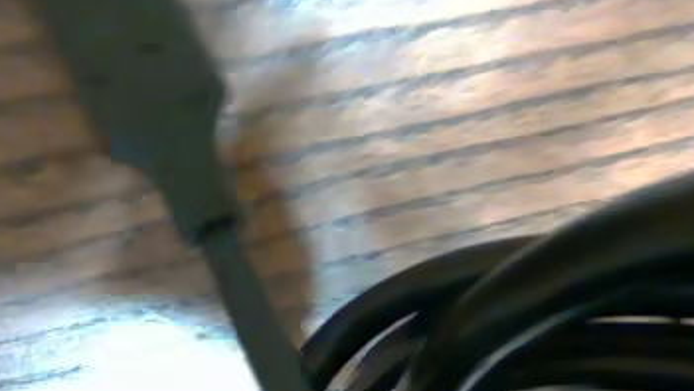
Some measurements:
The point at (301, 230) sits 10.3 cm from the camera.
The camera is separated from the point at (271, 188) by 9.9 cm.
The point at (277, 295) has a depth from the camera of 10.6 cm.
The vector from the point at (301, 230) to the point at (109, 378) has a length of 3.8 cm.
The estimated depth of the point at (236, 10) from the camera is 8.9 cm.
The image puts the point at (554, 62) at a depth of 10.7 cm.
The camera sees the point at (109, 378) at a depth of 10.1 cm.
